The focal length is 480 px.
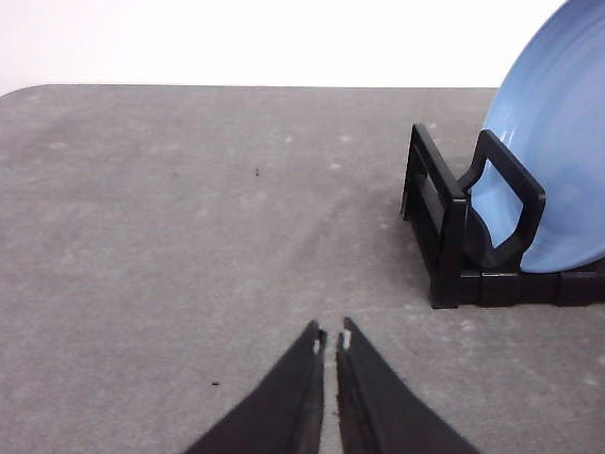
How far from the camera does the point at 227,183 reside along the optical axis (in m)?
0.450

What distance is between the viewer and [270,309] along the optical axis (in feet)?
1.003

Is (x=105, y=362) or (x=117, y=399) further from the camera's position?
(x=105, y=362)

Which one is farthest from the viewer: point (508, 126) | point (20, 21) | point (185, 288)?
point (20, 21)

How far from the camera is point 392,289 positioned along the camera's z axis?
1.058 ft

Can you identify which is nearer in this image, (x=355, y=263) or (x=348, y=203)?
(x=355, y=263)

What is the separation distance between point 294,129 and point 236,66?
0.613ft

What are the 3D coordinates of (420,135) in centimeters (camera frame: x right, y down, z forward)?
(8.6, -6.6, 34.7)

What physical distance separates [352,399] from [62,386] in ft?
0.723

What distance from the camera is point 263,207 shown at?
0.415m

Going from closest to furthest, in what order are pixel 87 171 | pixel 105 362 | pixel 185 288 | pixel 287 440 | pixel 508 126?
pixel 287 440 → pixel 105 362 → pixel 185 288 → pixel 508 126 → pixel 87 171

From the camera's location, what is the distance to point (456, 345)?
279 millimetres

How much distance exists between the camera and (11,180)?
457 millimetres

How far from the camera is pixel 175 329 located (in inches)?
11.54

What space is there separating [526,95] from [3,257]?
40.7 cm

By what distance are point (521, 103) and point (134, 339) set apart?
1.076 feet

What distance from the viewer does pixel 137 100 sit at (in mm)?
650

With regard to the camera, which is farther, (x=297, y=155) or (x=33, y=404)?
(x=297, y=155)

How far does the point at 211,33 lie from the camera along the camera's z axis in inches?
26.31

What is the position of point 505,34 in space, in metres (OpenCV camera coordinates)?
(0.282, -0.268, 0.657)

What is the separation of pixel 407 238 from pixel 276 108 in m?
0.323

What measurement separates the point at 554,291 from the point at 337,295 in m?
0.138

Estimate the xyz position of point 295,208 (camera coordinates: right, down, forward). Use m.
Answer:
(-0.006, -0.016, 0.413)
